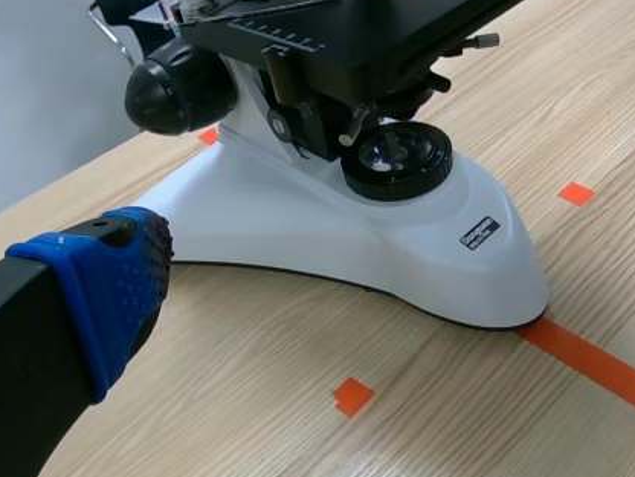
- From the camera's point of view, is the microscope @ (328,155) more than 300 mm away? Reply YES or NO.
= YES
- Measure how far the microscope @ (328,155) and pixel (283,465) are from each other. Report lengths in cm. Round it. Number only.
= 18
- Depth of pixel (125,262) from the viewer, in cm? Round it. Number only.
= 10
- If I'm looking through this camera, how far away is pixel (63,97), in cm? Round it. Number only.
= 141
